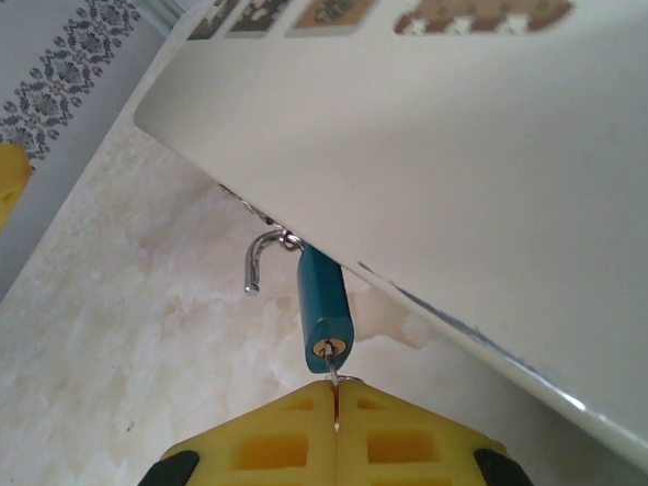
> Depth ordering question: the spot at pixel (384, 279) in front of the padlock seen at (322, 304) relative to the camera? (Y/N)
Y
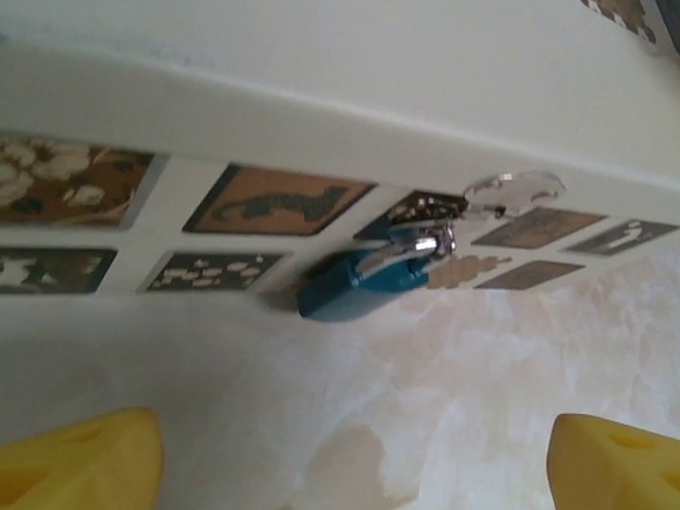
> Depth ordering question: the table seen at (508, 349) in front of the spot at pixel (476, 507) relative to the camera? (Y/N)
N
